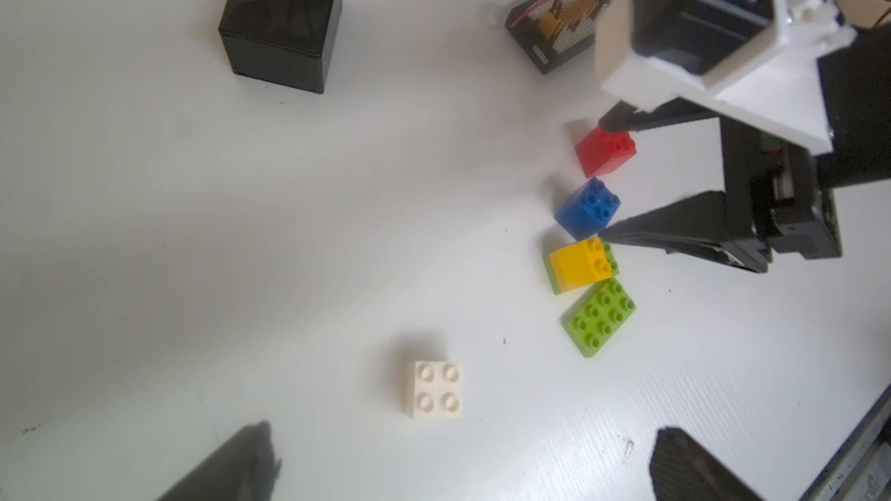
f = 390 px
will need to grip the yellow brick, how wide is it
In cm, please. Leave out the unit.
4.2
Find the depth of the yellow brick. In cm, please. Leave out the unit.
30.7
